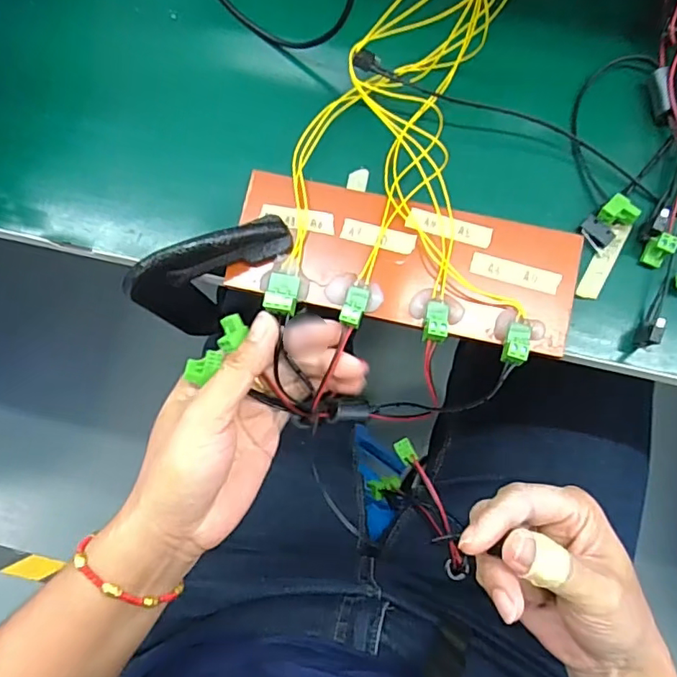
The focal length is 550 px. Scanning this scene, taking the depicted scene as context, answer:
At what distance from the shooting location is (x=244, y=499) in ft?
1.062

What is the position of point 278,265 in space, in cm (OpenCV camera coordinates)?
(-3.4, -4.2, 31.4)

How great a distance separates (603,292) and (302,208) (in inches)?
7.16

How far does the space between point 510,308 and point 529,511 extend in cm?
11.1

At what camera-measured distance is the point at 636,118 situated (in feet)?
1.116

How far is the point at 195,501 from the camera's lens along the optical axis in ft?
0.927

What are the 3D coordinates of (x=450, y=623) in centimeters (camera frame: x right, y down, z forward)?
(8.2, 20.9, 39.7)

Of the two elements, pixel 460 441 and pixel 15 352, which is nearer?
pixel 460 441

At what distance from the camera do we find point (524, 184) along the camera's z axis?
0.336 m

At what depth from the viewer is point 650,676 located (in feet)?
0.958

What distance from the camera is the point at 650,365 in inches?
12.28

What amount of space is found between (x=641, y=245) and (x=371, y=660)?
1.009ft

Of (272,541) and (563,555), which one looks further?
(272,541)

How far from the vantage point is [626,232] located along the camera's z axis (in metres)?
0.321

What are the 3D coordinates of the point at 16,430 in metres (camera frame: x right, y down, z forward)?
(-0.635, 0.182, 1.088)

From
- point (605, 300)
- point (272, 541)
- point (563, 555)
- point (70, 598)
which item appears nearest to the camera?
point (563, 555)

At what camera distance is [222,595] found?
417mm

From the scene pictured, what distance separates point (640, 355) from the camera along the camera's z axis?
313mm

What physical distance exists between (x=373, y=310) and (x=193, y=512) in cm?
14.5

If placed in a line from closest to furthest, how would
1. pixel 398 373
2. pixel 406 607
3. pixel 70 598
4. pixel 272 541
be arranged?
pixel 70 598 → pixel 406 607 → pixel 272 541 → pixel 398 373

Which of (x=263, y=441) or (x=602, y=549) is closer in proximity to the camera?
(x=602, y=549)

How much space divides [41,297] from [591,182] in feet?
3.392

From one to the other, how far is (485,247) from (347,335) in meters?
0.095
